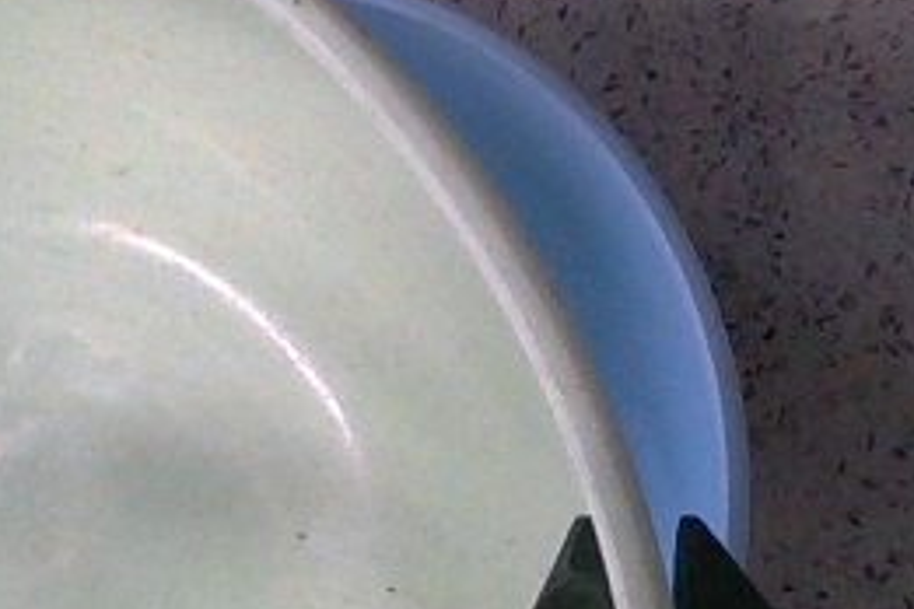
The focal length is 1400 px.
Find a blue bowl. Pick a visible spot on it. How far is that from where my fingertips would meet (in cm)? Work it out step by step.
Where the fingertips would meet: at (594, 557), depth ≈ 10.0 cm
Blue bowl: at (558, 159), depth ≈ 16.3 cm
Ahead = object depth - fingertip depth = 16.3 - 10.0 = 6.3 cm
Right of the fingertips ≈ 0.1 cm
Down from the fingertips ≈ -3.2 cm
Distance = sqrt(ahead^2 + right^2 + down^2) = sqrt(6.3^2 + 0.1^2 + (-3.2)^2) = 7.1 cm
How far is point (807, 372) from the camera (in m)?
0.20
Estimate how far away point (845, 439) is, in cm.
19.8
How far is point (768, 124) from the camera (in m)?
0.21
